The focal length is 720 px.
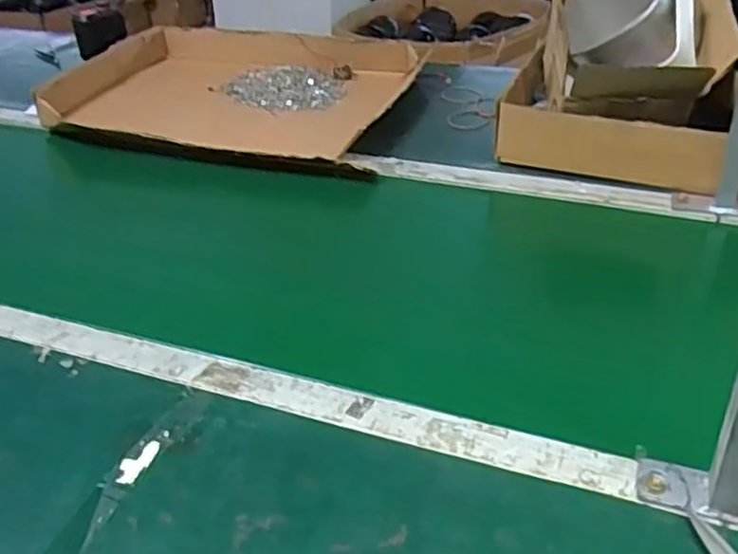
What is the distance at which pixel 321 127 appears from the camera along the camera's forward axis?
3.499ft

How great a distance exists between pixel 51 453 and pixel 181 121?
2.197 ft

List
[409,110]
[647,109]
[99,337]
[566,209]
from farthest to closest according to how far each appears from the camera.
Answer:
[409,110], [566,209], [647,109], [99,337]

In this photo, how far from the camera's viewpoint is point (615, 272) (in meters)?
1.00

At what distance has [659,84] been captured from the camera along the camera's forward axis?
813mm

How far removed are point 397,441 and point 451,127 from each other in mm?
625

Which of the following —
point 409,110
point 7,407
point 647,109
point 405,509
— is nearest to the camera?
point 405,509

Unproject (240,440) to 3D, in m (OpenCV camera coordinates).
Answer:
(-0.097, 0.123, 0.544)

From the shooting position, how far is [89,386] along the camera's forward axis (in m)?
0.60

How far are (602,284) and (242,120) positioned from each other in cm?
57.6

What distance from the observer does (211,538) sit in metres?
0.47

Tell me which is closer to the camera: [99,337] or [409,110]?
[99,337]

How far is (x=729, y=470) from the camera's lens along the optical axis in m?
0.46

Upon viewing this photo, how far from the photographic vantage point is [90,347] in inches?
25.23

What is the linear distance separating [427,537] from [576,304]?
61.3 centimetres

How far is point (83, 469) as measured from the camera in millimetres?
520

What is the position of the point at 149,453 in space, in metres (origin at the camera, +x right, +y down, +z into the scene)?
(-0.163, 0.131, 0.536)

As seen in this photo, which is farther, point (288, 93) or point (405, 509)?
point (288, 93)

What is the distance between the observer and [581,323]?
102.0 centimetres

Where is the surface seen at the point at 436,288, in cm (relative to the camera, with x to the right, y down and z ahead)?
(9.6, 1.7, 102.1)

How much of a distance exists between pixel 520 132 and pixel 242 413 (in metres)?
0.52

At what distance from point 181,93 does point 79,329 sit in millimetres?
610

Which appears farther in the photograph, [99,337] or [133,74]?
[133,74]
